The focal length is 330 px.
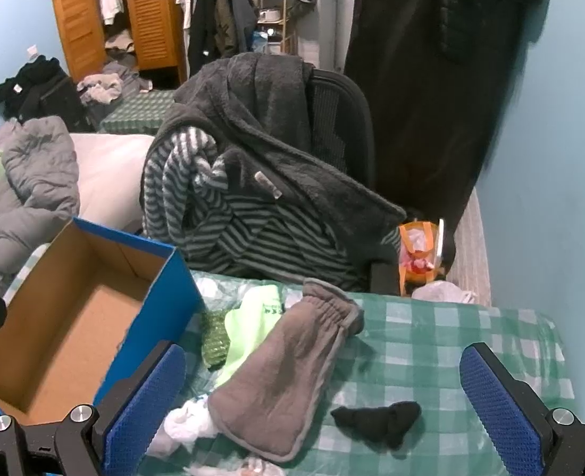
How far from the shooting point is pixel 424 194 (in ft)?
3.64

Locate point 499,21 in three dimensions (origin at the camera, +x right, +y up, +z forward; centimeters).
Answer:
(53.1, 59.4, 60.4)

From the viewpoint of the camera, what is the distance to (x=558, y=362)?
0.33m

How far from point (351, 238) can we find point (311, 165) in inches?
5.73

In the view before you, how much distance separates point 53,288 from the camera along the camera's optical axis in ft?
1.33

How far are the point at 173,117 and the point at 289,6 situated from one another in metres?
1.83

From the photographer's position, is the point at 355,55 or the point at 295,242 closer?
the point at 295,242

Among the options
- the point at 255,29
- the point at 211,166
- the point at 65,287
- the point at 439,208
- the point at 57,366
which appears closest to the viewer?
the point at 57,366

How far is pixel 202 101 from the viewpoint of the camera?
22.24 inches

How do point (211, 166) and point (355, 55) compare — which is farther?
point (355, 55)

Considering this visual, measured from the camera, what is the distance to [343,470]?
0.29 m

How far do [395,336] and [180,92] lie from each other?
58.3 centimetres

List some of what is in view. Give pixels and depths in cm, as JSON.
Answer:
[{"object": "orange bag", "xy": [420, 249], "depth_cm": 94.0}, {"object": "grey mitten", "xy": [282, 377], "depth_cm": 32.4}, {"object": "white balled sock", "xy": [183, 425], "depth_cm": 28.3}, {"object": "light green cloth", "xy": [250, 324], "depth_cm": 40.4}, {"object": "black sock", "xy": [378, 420], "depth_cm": 29.7}]

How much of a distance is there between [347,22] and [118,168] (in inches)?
90.85

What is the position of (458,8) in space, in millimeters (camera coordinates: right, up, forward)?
(407, 602, 615)

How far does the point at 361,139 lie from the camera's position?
0.53 m

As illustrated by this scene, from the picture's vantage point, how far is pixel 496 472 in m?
0.25

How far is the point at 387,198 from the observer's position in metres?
1.16
